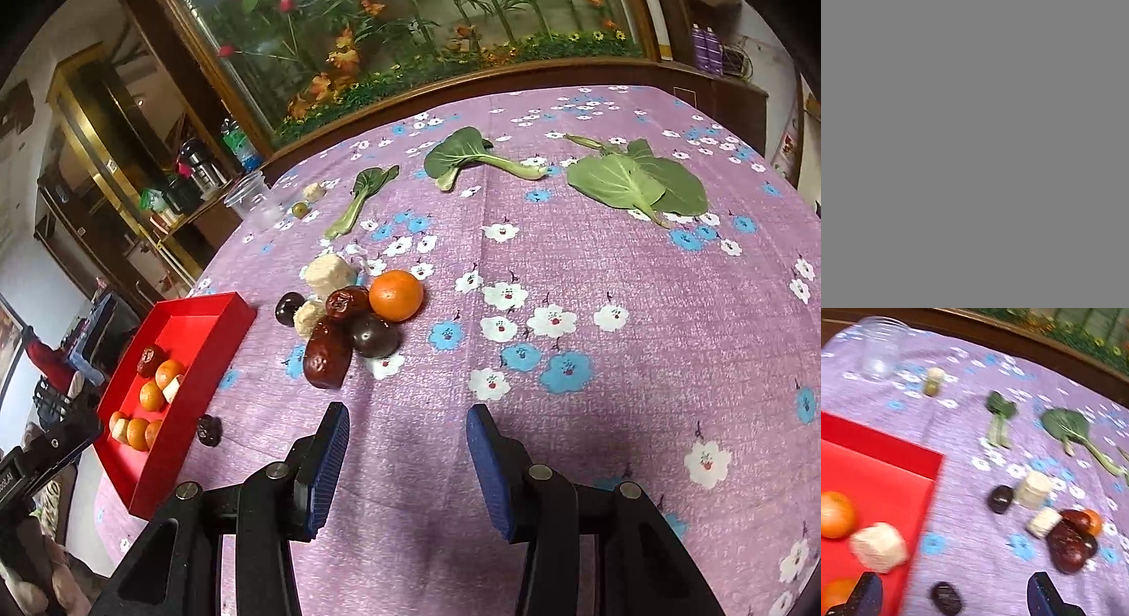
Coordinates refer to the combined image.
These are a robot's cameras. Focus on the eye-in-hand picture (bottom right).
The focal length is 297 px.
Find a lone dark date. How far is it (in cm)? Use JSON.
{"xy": [947, 599], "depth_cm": 19.8}
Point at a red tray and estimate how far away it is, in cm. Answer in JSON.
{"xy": [841, 428], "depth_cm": 26.8}
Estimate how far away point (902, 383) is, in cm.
42.5
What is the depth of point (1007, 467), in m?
0.349
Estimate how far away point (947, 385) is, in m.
0.459
